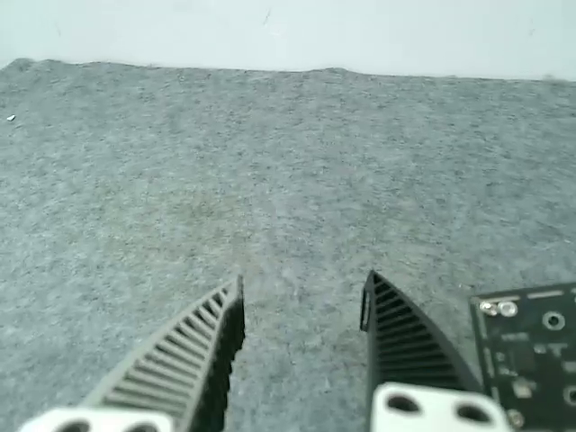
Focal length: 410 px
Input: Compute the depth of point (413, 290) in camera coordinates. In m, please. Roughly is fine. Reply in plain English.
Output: Measured from the camera, point (413, 290) is 0.23 m away.
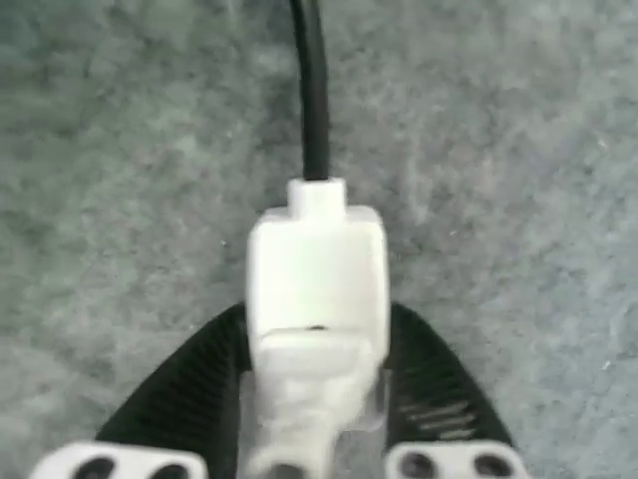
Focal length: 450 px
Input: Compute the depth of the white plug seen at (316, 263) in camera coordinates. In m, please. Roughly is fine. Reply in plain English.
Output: Measured from the camera, the white plug seen at (316, 263) is 0.10 m away.
